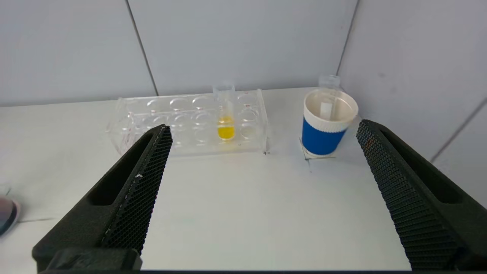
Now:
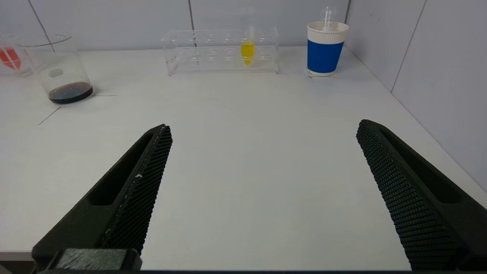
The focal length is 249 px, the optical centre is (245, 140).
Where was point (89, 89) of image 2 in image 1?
[9, 215]
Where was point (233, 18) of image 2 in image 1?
[201, 61]
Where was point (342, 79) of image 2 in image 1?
[345, 161]
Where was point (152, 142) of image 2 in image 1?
on the gripper
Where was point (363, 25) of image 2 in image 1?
[367, 78]
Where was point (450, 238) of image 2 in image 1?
on the gripper
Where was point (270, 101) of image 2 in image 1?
[261, 221]
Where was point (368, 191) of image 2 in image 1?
out of view
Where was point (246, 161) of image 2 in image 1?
out of view
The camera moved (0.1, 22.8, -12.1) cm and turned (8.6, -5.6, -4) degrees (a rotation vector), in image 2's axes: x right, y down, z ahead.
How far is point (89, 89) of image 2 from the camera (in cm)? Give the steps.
In image 1: (9, 215)
Lens distortion: small
Without the rotation = (9, 215) rotated by (-8.6, 5.6, 4) degrees = (36, 234)
Disparity in y = 234 − 89 = 145 px
Pixels from centre = 234 − 140 = 94 px
Depth = (focal length × move down − pixels from centre × move ahead) ÷ disparity = (249 × 22.8 − 94 × (-12.1)) ÷ 145 = (5677.2 − (-1137.4)) ÷ 145 = 6814.6 ÷ 145 = 47.0 cm
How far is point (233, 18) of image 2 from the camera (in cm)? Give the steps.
In image 1: (201, 61)
Lens distortion: small
Without the rotation = (201, 61) rotated by (-8.6, 5.6, 4) degrees = (231, 99)
Disparity in y = 99 − 18 = 81 px
Pixels from centre = 99 − 140 = -41 px
Depth = (focal length × move down − pixels from centre × move ahead) ÷ disparity = (249 × 22.8 − (-41) × (-12.1)) ÷ 81 = (5677.2 − 496.1) ÷ 81 = 5181.1 ÷ 81 = 64.0 cm
